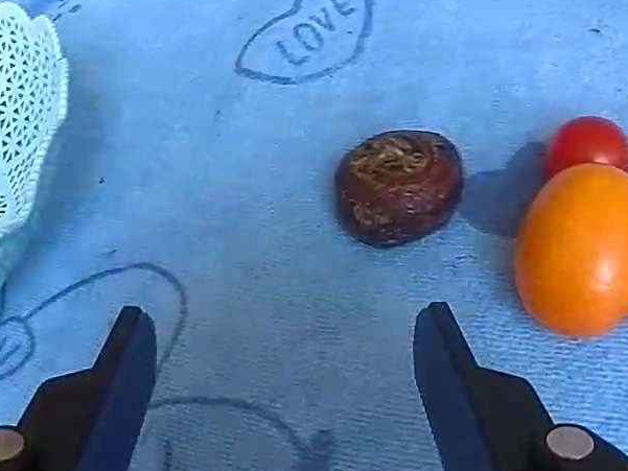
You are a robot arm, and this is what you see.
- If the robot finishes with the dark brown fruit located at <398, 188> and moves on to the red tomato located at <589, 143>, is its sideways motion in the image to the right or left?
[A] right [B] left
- A
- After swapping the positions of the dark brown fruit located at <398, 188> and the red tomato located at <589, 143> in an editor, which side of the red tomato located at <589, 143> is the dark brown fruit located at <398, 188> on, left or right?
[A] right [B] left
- A
